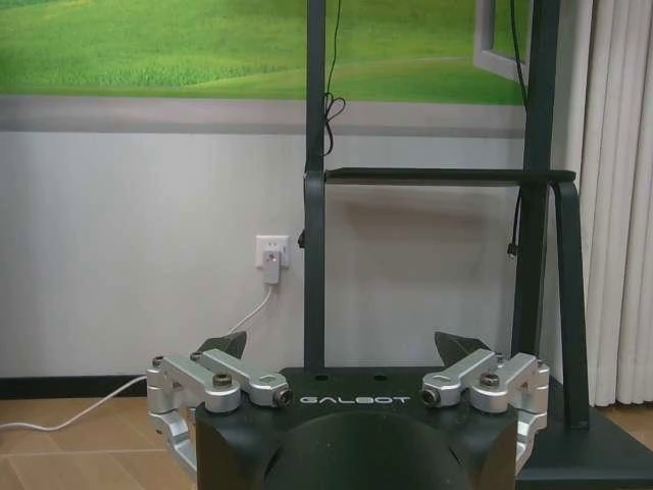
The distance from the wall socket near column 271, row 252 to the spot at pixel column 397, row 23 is 660 mm.
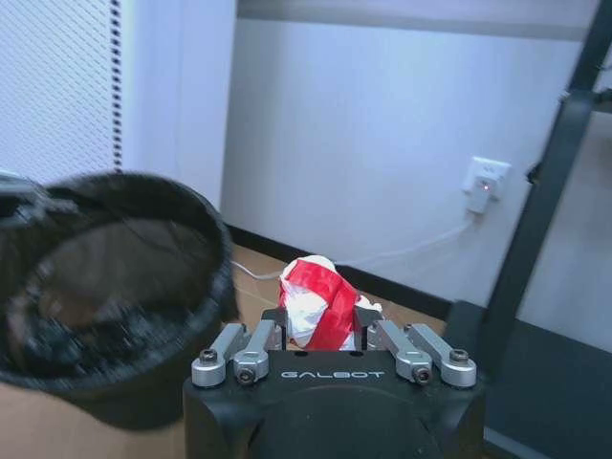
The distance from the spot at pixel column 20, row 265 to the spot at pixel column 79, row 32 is 467 mm.
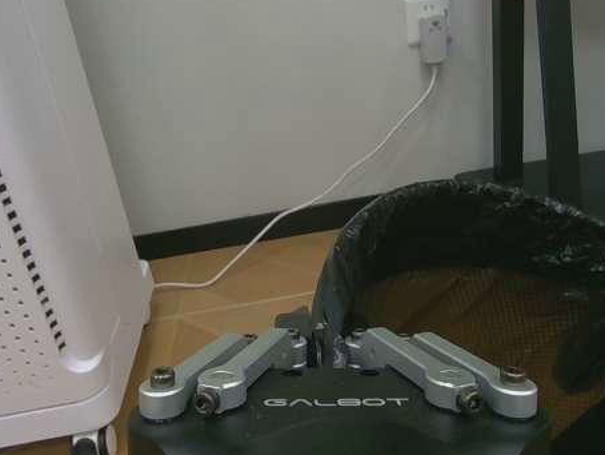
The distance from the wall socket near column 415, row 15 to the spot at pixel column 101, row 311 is 750 mm.
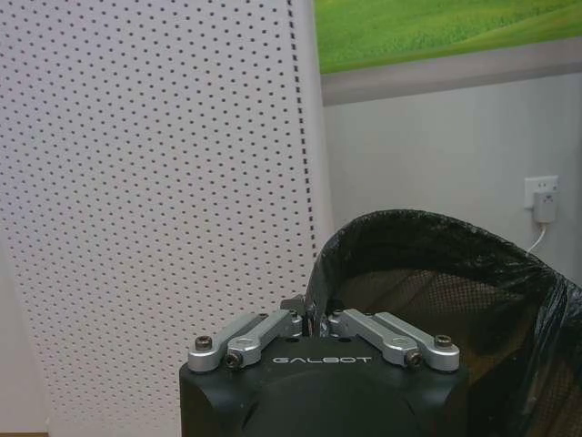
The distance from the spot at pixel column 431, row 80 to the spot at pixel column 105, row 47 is 794 mm.
